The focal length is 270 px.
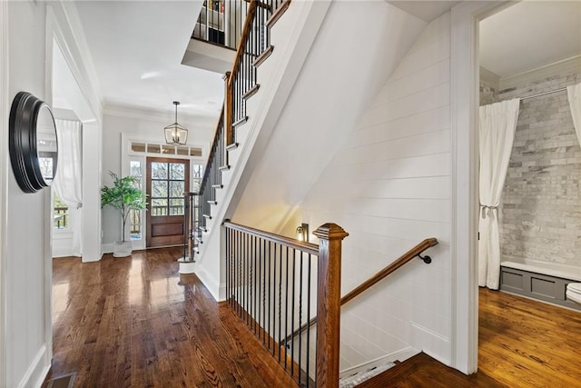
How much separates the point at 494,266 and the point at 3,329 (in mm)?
4526

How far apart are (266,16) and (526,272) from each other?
402cm

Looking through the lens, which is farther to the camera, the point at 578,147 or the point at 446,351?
the point at 578,147

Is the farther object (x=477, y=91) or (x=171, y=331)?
(x=171, y=331)

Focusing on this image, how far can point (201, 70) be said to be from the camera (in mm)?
3848

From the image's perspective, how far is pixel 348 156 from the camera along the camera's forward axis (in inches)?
109

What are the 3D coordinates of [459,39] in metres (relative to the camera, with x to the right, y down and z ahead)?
(1.13, -1.03, 1.81)

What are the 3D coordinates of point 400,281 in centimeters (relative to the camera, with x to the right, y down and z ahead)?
(92, 72, 225)

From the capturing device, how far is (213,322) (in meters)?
2.55

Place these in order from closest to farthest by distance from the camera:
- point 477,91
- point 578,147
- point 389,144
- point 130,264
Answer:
point 477,91 < point 389,144 < point 578,147 < point 130,264

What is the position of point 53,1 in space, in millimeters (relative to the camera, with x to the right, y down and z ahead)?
(-1652, -1340, 1883)

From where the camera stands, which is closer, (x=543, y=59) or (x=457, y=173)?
(x=457, y=173)

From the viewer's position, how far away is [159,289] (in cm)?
337

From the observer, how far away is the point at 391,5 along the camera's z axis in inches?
70.8

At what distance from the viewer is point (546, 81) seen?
341 centimetres

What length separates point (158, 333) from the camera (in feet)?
7.64

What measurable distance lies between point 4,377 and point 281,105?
84.6 inches

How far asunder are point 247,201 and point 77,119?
13.6 feet

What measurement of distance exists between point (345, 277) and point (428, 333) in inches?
38.8

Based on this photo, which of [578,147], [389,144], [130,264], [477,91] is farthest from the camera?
[130,264]

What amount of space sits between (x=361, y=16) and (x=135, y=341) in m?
2.95

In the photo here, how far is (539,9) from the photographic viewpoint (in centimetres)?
239

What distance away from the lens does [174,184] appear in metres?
6.04
